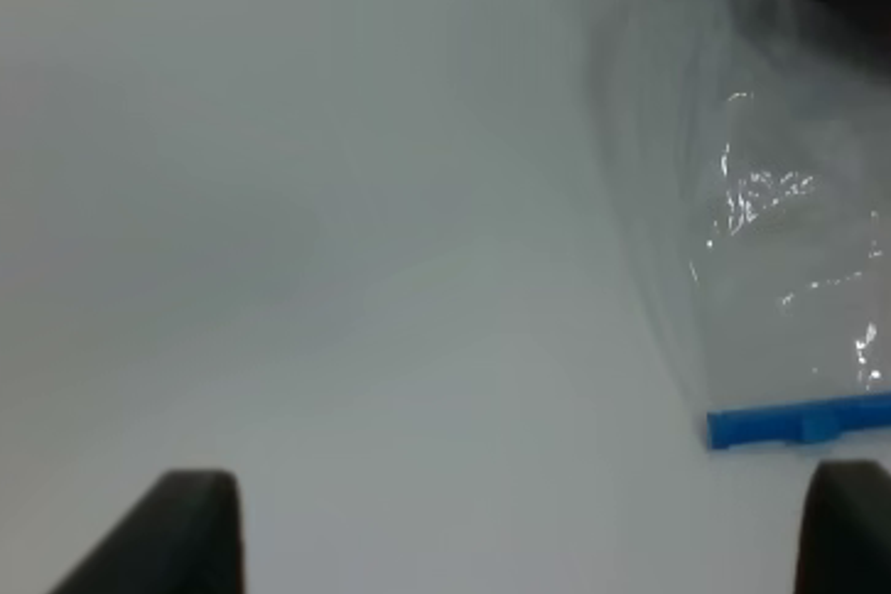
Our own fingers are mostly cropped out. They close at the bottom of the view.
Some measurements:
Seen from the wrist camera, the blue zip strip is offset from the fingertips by 0.075 m right.
